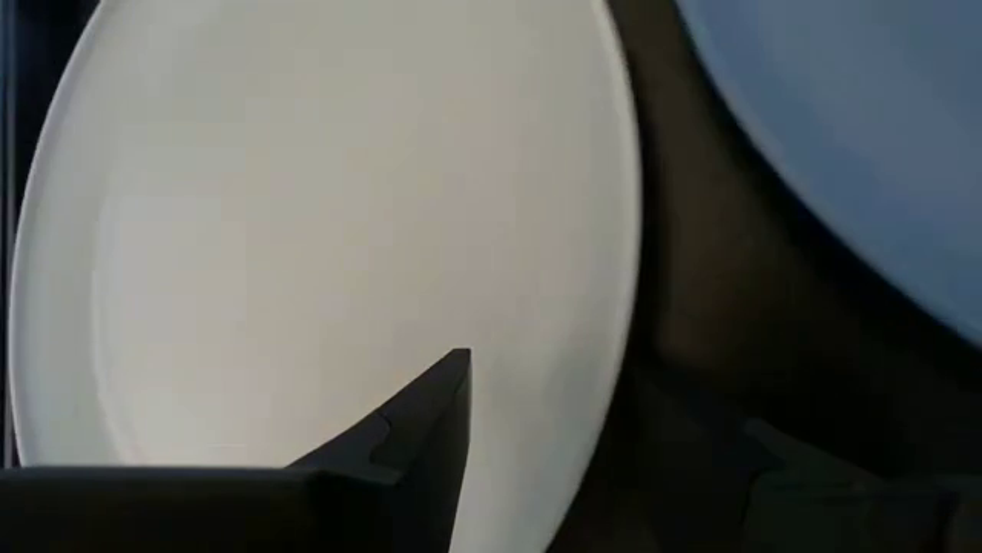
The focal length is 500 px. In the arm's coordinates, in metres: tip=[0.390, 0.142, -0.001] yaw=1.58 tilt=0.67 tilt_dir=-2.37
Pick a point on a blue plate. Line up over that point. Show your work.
Blue plate: at (860, 139)
Spot straight below the gripper: (541, 368)
Gap right in the image ≈ 0.059 m
Gap up in the image ≈ 0.037 m
Image right, in the arm's axes = (cos(yaw), sin(yaw)) = (cos(1.58), sin(1.58)) = (-0.009, 1.000)
Image up, in the arm's axes = (-sin(yaw), cos(yaw)) = (-1.000, -0.009)
Move = gap right × image right + gap up × image up = 0.059 × (-0.009, 1.000) + 0.037 × (-1.000, -0.009) = (-0.038, 0.059) m
Target = tip + move = (0.390, 0.142) + (-0.038, 0.059) = (0.352, 0.201) m
Length of the move = √((-0.038)² + 0.059²) = 0.070 m
Lined up before the move (within 0.02 m)? 0.070 ≥ 0.02, so no
